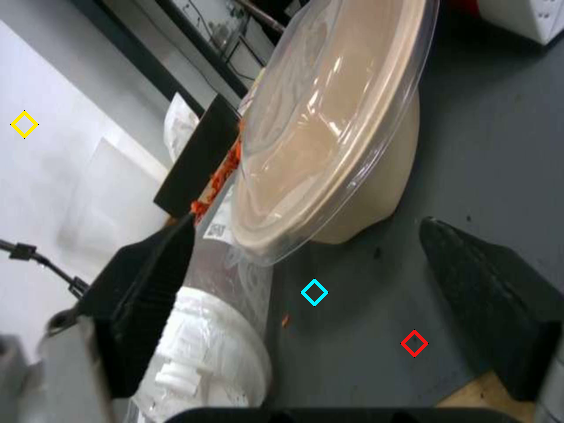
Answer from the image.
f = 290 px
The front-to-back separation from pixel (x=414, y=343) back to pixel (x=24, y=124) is 556 mm.
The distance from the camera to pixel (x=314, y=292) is 200 mm.
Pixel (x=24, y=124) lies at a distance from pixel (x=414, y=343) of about 903 mm.
